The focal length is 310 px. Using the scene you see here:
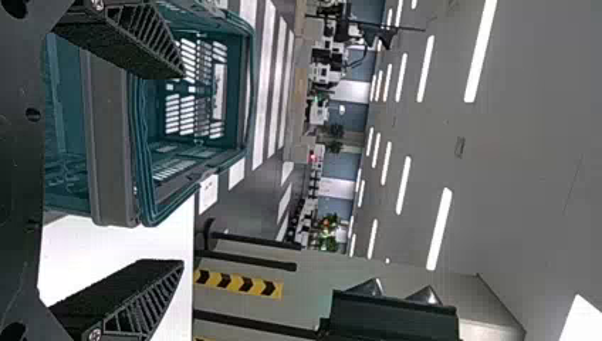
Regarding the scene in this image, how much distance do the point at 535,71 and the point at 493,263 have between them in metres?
1.773

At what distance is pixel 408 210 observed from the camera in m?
5.945

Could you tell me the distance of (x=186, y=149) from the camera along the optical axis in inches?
18.95

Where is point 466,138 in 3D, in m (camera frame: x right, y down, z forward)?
(2.081, -0.384, 3.859)

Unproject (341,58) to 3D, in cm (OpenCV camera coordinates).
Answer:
(124.0, -338.9, 945.9)

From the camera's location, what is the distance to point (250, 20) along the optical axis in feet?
10.807

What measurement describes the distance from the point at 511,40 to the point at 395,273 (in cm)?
265.3

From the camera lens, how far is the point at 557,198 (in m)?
2.210

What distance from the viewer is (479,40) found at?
12.329ft

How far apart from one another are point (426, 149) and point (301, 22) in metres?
3.466

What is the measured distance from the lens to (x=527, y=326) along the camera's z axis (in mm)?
2330

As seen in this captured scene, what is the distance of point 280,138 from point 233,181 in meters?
2.750

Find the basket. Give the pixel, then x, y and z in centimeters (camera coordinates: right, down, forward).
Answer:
(110,134), at (-13.9, -2.5, 22.2)

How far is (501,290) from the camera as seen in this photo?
269.9cm

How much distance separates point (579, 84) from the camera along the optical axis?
2.152 m

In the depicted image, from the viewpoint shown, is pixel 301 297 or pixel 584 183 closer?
pixel 584 183

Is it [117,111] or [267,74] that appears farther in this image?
[267,74]

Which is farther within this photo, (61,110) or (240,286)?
(240,286)
